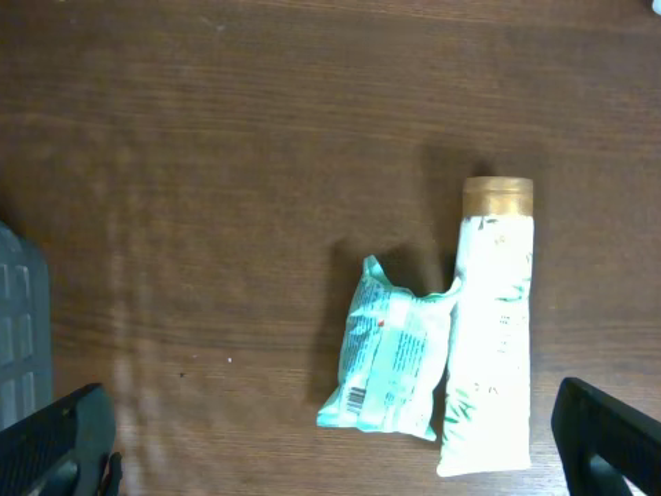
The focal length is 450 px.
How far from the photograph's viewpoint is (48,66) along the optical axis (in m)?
0.347

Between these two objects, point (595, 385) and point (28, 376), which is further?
point (595, 385)

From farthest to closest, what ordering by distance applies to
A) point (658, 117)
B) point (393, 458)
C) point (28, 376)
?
point (658, 117) → point (393, 458) → point (28, 376)

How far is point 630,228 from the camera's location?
35.1cm

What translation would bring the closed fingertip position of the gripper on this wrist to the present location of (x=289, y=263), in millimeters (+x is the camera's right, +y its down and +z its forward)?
(-31, -22, 247)

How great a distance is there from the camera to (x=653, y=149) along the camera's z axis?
35.6 centimetres

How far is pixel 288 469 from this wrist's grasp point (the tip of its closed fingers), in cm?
27.1

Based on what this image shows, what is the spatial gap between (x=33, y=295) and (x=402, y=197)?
272 millimetres

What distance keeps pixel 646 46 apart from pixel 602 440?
0.410 m

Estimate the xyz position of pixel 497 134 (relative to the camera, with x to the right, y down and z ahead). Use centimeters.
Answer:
(13.3, -9.1, 35.4)

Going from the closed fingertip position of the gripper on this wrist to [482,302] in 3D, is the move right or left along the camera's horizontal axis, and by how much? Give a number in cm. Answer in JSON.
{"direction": "right", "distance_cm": 10.5}

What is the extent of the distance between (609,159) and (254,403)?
1.111ft

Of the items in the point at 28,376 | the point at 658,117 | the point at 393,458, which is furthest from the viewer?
the point at 658,117

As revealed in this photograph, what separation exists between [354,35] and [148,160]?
0.190 metres

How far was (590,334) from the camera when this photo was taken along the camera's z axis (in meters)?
0.344

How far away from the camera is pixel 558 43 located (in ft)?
1.182

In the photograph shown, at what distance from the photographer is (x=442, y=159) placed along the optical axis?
35.1cm

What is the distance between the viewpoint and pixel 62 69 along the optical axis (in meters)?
0.348

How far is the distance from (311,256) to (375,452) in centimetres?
15.4

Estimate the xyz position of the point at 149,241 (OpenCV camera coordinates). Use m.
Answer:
(-0.137, -0.005, 0.340)

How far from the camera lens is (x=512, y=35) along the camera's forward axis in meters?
0.360

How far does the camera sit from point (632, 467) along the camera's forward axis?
68mm

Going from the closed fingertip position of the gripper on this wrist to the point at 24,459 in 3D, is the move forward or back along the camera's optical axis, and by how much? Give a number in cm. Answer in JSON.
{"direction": "back", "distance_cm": 2.3}

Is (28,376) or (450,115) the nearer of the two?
(28,376)

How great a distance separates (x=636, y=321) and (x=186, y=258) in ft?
1.161

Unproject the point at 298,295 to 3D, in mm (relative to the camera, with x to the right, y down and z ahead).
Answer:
(-24, 36, 340)
